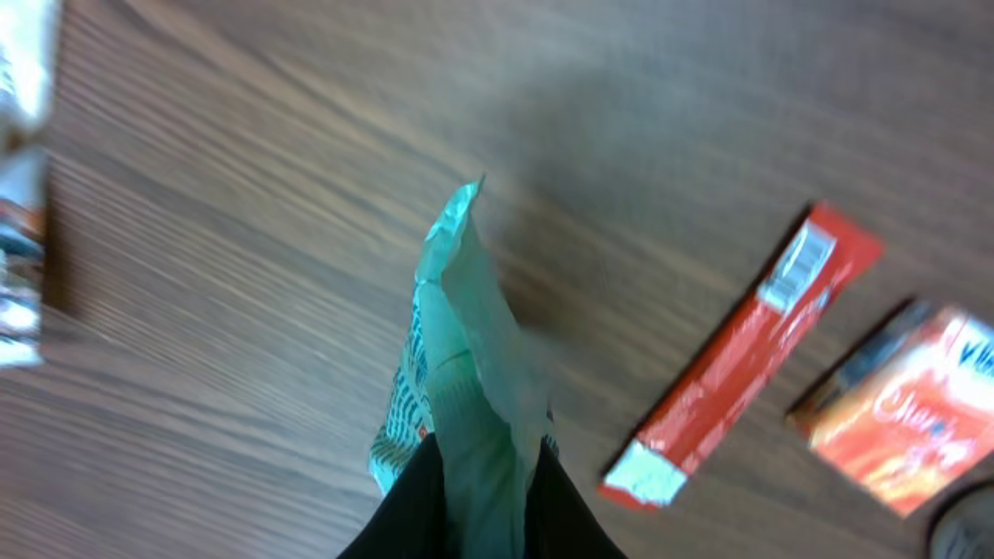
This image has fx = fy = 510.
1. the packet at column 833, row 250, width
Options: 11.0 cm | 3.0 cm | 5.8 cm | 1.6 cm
3.0 cm
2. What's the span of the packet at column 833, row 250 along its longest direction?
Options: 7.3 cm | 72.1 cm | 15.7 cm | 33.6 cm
15.7 cm
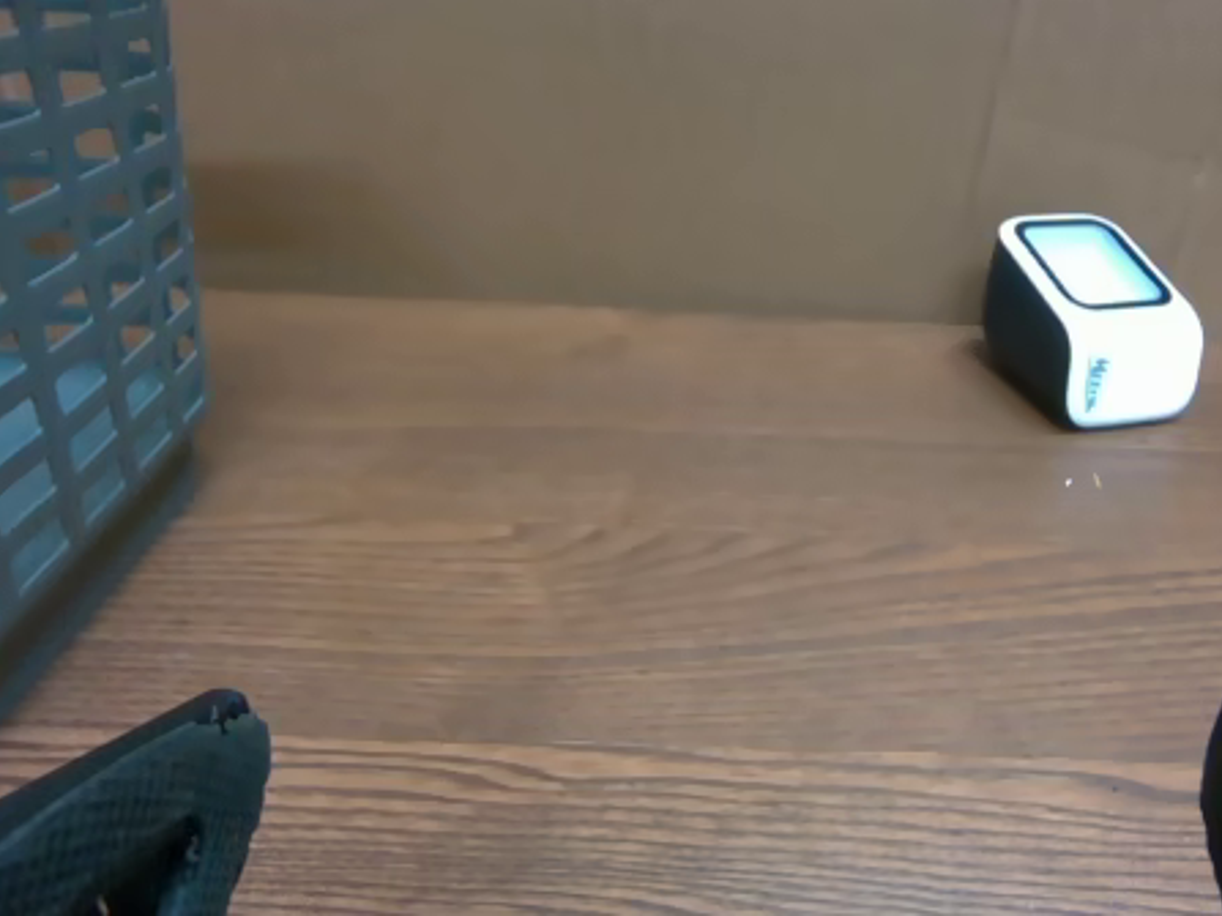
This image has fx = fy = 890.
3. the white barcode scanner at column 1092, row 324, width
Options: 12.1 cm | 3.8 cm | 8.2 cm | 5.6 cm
12.1 cm
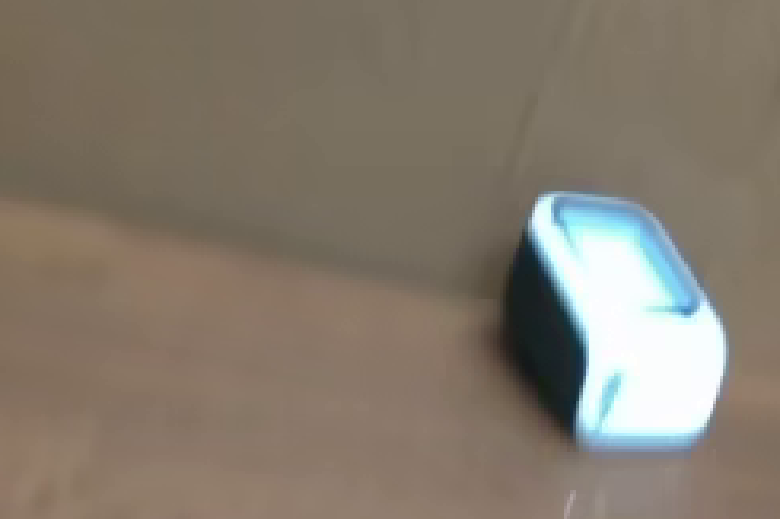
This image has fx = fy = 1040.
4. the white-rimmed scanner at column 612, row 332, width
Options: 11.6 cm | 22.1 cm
11.6 cm
